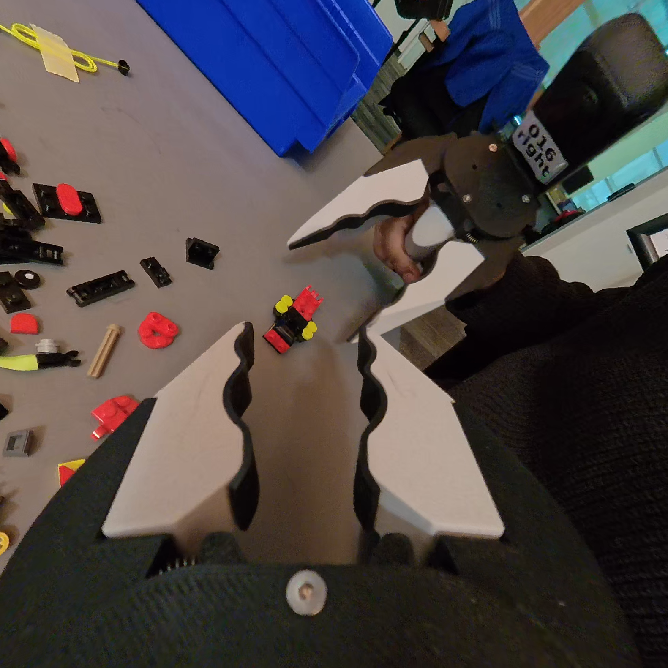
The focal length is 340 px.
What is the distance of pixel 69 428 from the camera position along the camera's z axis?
0.398ft

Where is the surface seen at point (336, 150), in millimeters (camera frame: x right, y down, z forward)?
(0, -222, 439)

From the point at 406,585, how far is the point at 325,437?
6.55 inches

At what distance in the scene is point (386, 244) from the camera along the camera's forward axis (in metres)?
0.285

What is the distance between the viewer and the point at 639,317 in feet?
0.830

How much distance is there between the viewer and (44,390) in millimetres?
122

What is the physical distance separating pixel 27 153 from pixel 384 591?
0.748 ft

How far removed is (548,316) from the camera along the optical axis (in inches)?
14.01

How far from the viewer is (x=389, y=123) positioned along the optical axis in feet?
11.844

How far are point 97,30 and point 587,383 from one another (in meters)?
0.401

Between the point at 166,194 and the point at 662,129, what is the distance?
5572 mm

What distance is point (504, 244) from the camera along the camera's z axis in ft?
0.778

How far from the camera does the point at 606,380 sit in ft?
0.744

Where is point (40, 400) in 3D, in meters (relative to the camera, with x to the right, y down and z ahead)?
(-0.111, 0.026, 0.119)

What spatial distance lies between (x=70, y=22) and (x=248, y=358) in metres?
0.270

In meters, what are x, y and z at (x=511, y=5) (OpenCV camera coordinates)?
(0.922, -1.716, 2.019)

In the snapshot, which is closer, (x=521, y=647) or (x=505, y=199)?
(x=521, y=647)

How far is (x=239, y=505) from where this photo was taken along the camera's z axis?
6.7cm

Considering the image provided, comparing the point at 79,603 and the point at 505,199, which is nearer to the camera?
the point at 79,603

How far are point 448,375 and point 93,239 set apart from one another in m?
0.348
